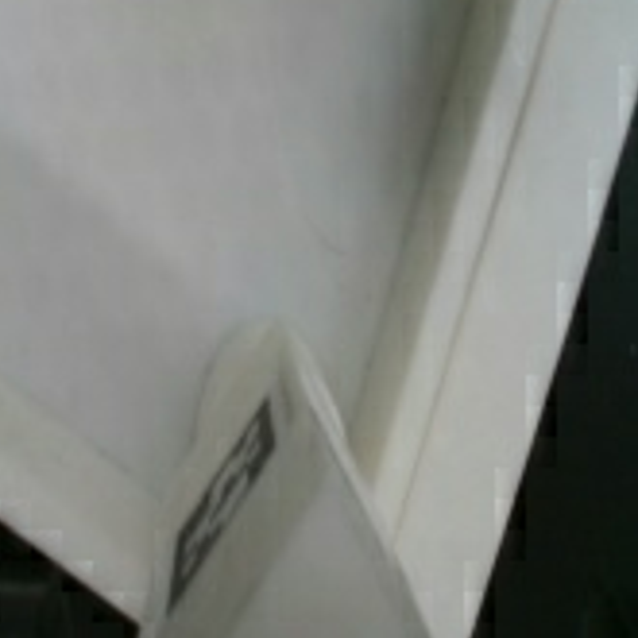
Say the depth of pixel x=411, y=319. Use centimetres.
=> 13 centimetres
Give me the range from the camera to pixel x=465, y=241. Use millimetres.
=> 125 millimetres
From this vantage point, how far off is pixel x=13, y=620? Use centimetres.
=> 7 centimetres
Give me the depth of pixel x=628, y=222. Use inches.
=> 6 inches
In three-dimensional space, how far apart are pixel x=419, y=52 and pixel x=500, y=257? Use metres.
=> 0.04 metres
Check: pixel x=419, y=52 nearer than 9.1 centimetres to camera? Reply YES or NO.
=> NO
